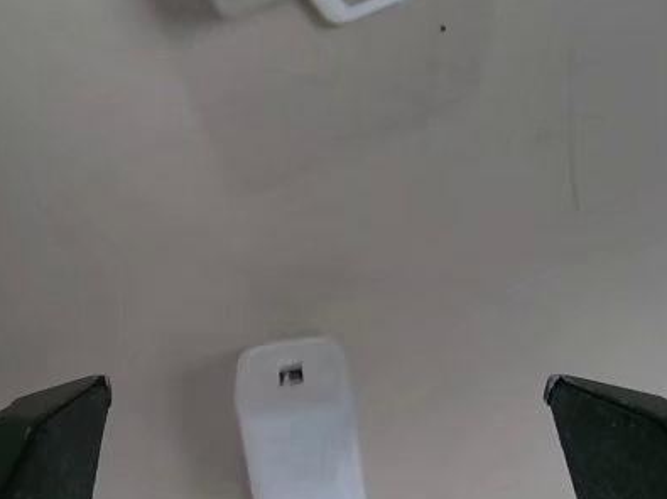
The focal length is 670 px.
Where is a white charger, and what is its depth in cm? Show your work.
Location: (308, 489)
Edges: (250, 487), (362, 468)
Size in the image = √((362 - 250)² + (487 - 468)²) = 114 px
True size ≈ 2.3 cm
Distance from the camera = focal length · true size / size in the image = 670 · 2.3 / 114 = 13.5 cm
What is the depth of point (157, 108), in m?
0.13
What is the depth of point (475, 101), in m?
0.13
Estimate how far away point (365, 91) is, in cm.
13.1
